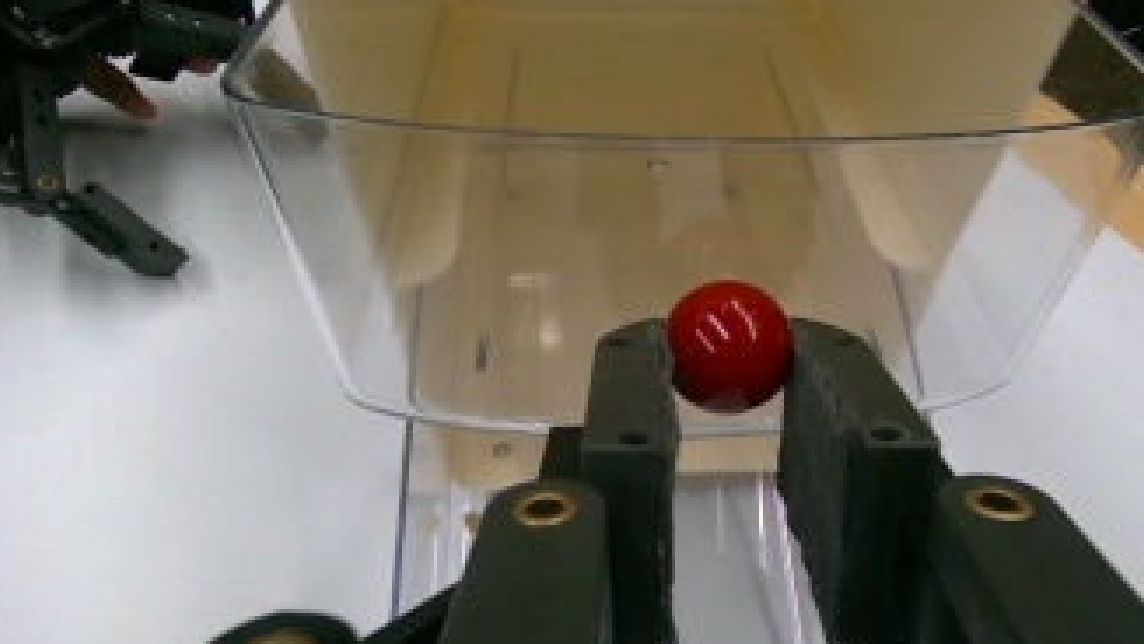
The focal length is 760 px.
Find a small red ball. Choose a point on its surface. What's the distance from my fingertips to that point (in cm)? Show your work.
Where the fingertips would meet: at (720, 372), depth ≈ 11.2 cm
Small red ball: at (725, 320), depth ≈ 9.7 cm
Ahead = object depth - fingertip depth = 9.7 - 11.2 = -1.5 cm
Right of the fingertips ≈ 0.0 cm
Down from the fingertips ≈ -0.8 cm
Total distance = √(ahead² + right² + down²) = √((-1.5)² + 0.0² + (-0.8)²) = 1.7 cm
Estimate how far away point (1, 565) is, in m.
0.220
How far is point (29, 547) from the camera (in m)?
0.224
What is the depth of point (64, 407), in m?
0.256
